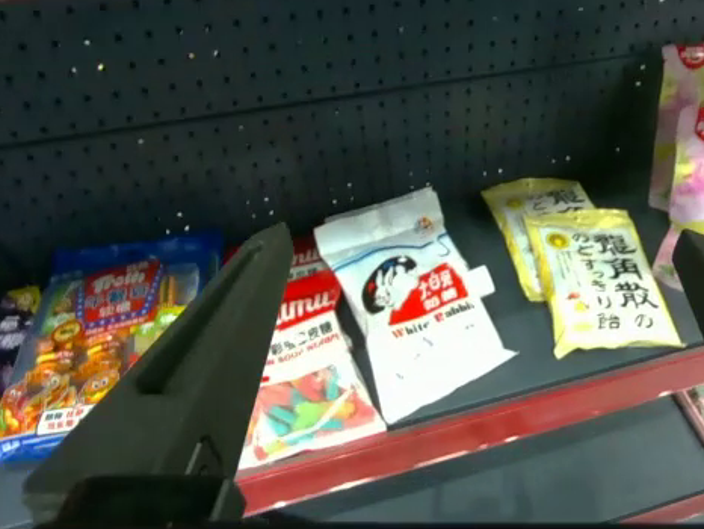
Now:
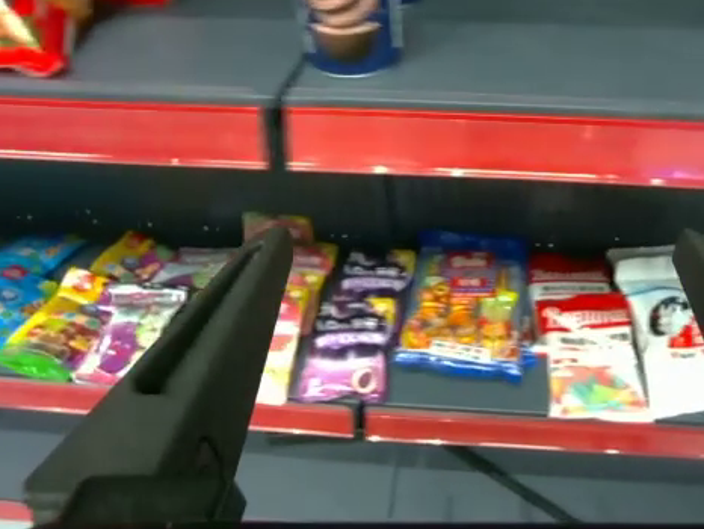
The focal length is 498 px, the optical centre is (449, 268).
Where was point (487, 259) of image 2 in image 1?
[148, 270]
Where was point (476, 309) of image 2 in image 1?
[125, 344]
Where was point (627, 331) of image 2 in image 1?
[331, 319]
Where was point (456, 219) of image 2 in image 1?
[99, 227]
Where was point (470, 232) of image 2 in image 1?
[129, 239]
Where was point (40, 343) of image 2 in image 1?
out of view
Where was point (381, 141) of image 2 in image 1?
out of view
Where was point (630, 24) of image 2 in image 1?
out of view
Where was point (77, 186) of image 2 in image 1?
out of view
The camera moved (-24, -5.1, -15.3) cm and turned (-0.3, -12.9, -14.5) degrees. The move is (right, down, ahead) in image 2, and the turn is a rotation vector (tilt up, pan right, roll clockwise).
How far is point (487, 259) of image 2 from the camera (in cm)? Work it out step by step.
Same point in image 1: (148, 270)
Lens distortion: small
Corrected for the turn = (148, 270) rotated by (0.3, 12.9, 14.5) degrees = (292, 213)
Disparity in x = 292 − 487 = -195 px
Pixels from centre = 292 − 449 = -157 px
Depth = (focal length × move right − pixels from centre × move ahead) / disparity = (498 × (-24) − (-157) × (-15.3)) / (-195) = (-11952 − 2402.1) / (-195) = -14354.1 / (-195) = 73.6 cm
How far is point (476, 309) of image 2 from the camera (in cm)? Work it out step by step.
Same point in image 1: (125, 344)
Lens distortion: small
Corrected for the turn = (125, 344) rotated by (0.3, 12.9, 14.5) degrees = (258, 272)
Disparity in x = 258 − 476 = -218 px
Pixels from centre = 258 − 449 = -191 px
Depth = (focal length × move right − pixels from centre × move ahead) / disparity = (498 × (-24) − (-191) × (-15.3)) / (-218) = (-11952 − 2922.3) / (-218) = -14874.3 / (-218) = 68.2 cm
